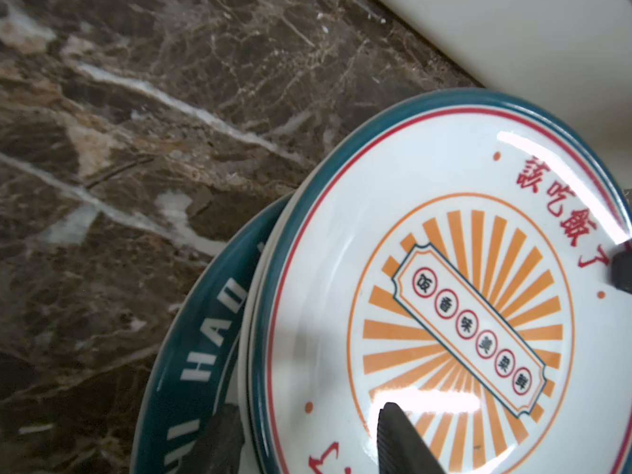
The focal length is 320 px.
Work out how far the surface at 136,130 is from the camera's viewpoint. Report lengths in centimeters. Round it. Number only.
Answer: 10
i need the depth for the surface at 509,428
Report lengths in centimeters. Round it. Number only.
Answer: 14
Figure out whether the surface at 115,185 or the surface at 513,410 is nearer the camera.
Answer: surface at 115,185
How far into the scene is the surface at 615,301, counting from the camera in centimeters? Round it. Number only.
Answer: 15
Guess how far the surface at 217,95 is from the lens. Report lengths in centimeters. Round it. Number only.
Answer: 12
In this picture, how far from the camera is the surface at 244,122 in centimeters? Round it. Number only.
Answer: 12
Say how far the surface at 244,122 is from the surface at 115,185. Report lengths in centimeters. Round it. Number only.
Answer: 5
